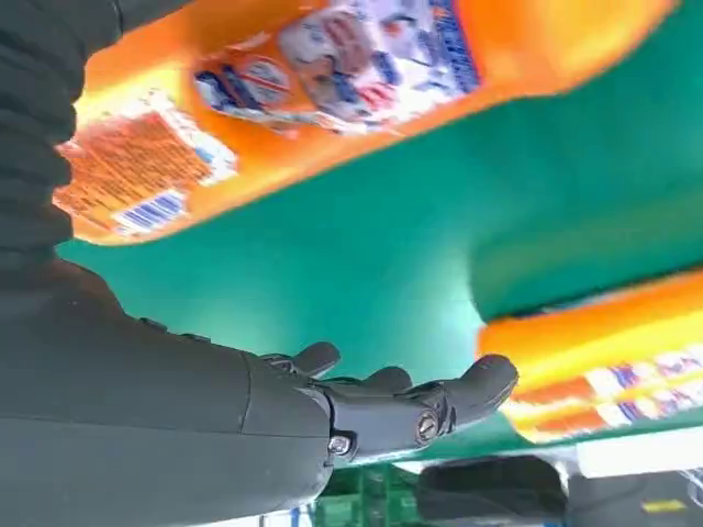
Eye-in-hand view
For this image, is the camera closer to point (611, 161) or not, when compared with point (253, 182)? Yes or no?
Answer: no
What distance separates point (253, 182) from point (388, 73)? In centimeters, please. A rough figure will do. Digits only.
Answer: 7
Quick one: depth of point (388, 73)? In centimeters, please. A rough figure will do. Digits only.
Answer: 15
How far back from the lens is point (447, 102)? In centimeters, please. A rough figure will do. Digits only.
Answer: 16
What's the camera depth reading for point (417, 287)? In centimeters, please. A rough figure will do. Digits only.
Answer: 35
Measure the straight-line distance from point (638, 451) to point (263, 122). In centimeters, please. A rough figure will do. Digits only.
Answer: 78
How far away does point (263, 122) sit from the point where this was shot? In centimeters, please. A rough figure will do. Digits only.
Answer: 16
